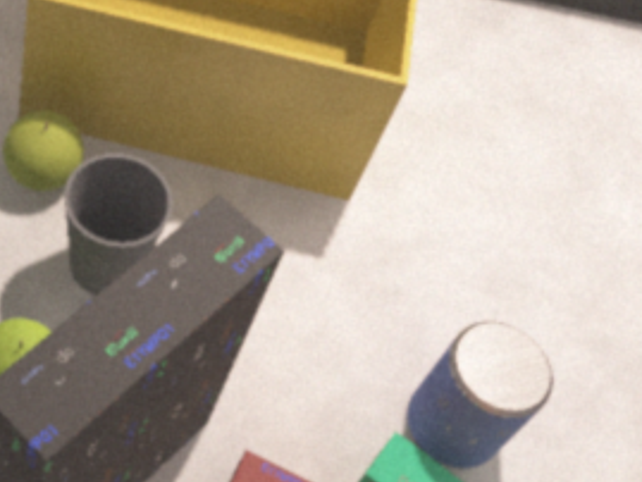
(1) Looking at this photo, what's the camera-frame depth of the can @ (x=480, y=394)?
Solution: Its depth is about 0.935 m.
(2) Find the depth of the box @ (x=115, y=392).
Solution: Depth: 0.690 m.
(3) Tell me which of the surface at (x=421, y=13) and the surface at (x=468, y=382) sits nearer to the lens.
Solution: The surface at (x=468, y=382) is the nearer one.
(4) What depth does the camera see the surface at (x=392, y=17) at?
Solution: 1.096 m or so.
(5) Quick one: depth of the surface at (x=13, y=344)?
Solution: Depth: 0.909 m.
